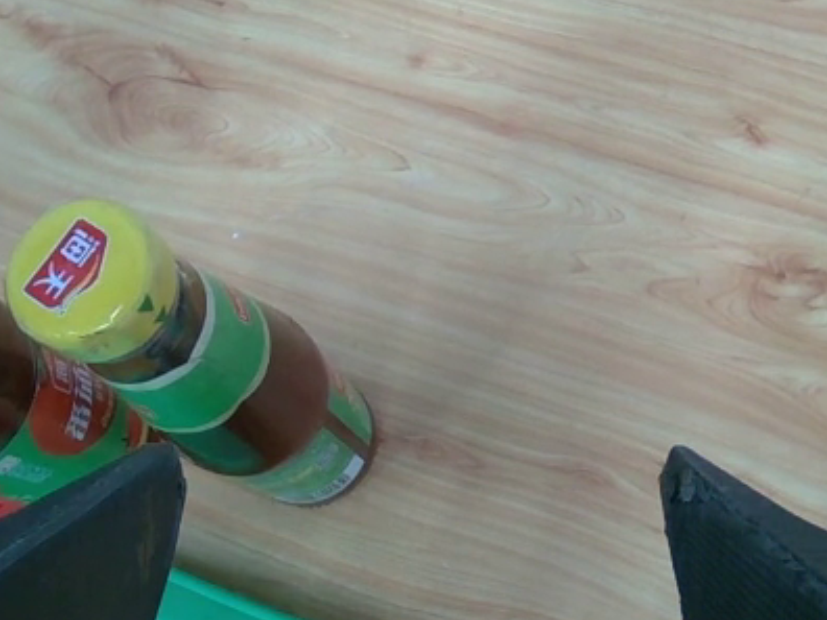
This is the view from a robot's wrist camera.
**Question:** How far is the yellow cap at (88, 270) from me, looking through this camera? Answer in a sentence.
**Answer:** From the viewpoint of this photo, the yellow cap at (88, 270) is 17.9 centimeters away.

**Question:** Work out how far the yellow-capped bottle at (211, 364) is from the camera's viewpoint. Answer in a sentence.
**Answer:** From where the picture was taken, the yellow-capped bottle at (211, 364) is about 21.3 centimeters away.

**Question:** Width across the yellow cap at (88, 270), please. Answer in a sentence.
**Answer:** The width across the yellow cap at (88, 270) works out to 3.2 centimeters.

